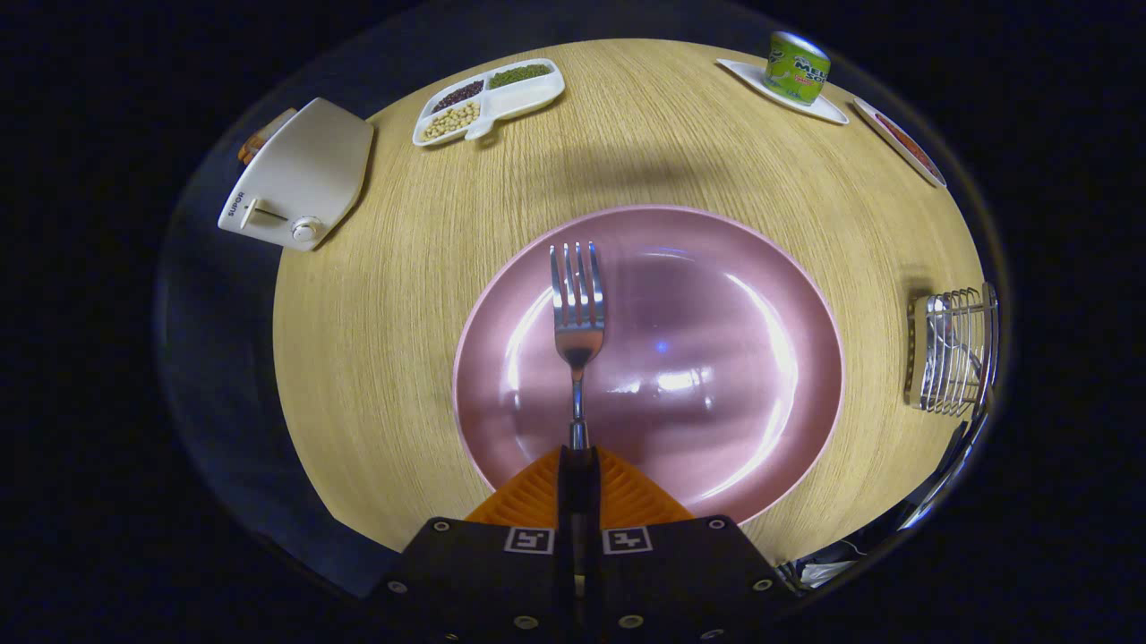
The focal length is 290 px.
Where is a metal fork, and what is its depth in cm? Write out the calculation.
Pixel: (578, 323)
Edge pixels: (556, 347), (602, 344)
Apparent span = sqrt((602 - 556)^2 + (347 - 344)^2) = 46 px
Actual span: about 2.2 cm
Depth = focal length * actual span / apparent span = 290 * 2.2 / 46 = 13.9 cm
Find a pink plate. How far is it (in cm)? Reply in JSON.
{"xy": [714, 374], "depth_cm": 14.4}
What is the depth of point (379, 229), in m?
0.200
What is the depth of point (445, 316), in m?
0.180
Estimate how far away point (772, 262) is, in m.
0.120
